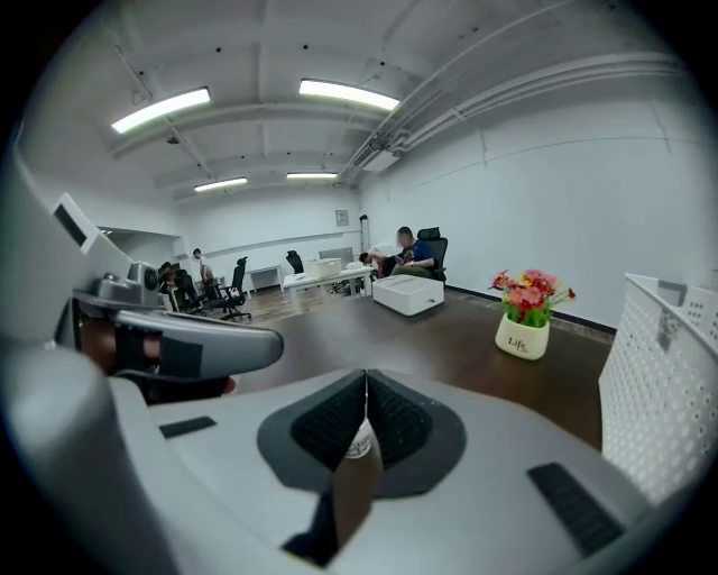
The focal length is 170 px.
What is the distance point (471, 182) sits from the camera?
215.1 cm

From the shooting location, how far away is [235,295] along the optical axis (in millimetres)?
2350

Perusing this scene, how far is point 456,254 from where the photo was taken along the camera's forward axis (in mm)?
2770

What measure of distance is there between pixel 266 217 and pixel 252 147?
6.808ft

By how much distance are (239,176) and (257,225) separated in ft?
4.744

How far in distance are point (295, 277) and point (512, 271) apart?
279.8cm

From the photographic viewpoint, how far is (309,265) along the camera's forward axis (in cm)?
162.4

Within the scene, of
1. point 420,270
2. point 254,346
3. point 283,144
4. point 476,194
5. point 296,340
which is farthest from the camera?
point 283,144

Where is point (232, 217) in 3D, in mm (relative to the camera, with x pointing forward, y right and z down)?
(3930, -3893, -2003)

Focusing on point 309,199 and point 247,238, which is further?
point 309,199

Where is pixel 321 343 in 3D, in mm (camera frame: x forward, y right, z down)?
(475, -135, 167)

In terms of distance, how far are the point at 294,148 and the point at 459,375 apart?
471.2cm

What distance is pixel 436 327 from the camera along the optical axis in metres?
0.484

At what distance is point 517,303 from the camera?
0.261 meters

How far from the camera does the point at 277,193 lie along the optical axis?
436.9 centimetres

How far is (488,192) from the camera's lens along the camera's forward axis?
1.968m

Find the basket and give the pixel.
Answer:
[669, 370]

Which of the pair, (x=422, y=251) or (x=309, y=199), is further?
(x=309, y=199)
